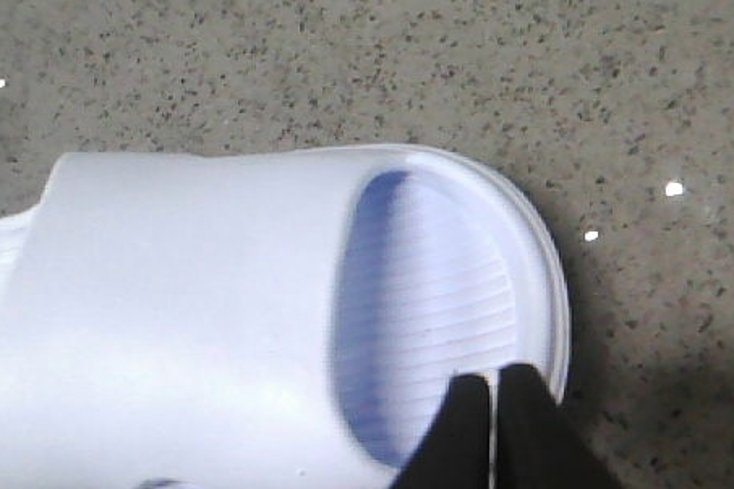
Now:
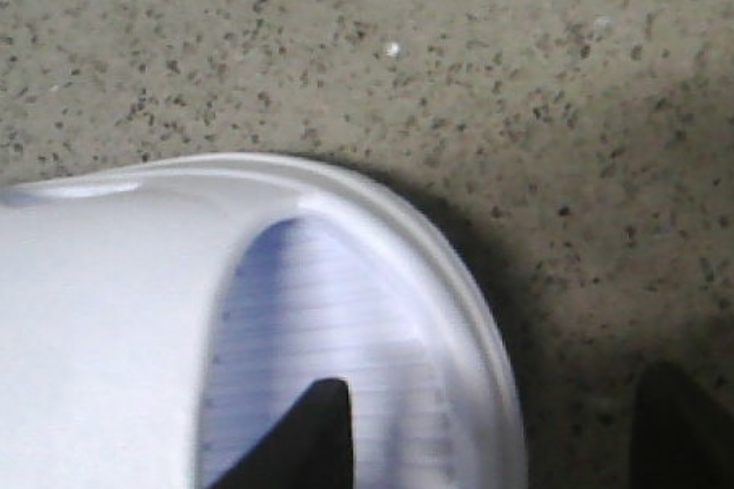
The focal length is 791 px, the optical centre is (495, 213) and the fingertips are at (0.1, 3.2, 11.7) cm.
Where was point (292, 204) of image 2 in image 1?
[402, 159]
